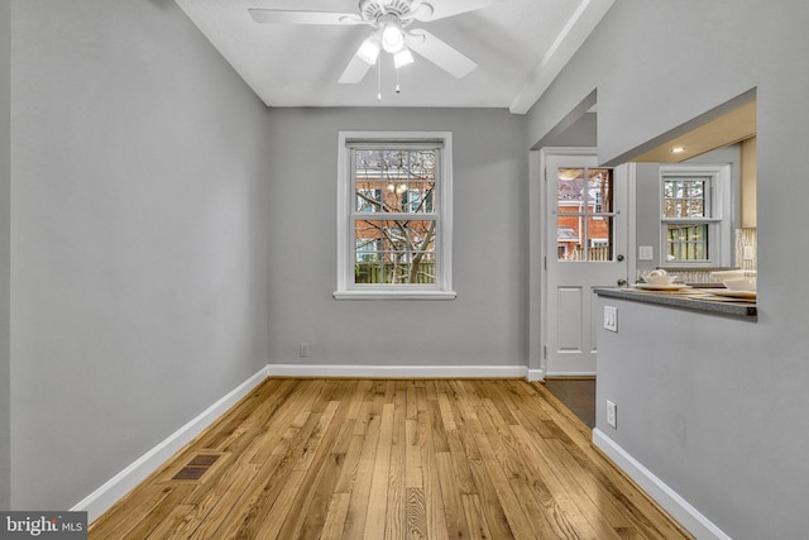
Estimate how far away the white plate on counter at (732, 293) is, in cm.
161.9
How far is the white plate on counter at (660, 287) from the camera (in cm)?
210.7
